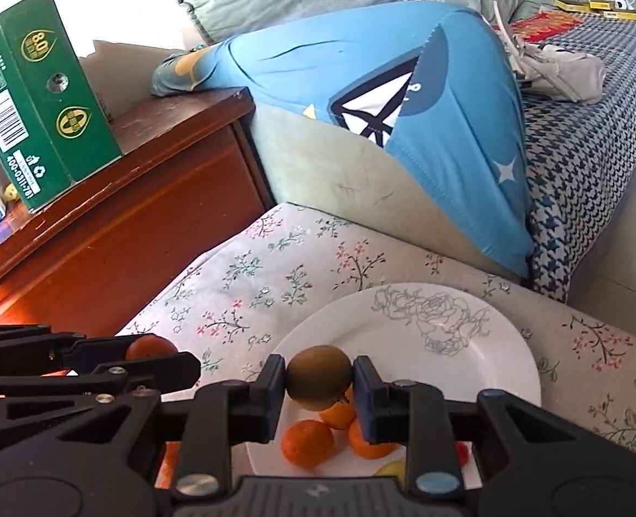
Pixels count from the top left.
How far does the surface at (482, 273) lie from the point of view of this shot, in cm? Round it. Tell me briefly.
Somewhere near 32 centimetres.
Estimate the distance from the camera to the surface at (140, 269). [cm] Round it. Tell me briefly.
I'd estimate 44 centimetres.
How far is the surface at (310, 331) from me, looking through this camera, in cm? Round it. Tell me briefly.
Roughly 33 centimetres.
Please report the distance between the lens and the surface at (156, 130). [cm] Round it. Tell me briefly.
42 centimetres.
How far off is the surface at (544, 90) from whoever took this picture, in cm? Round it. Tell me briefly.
44 centimetres.
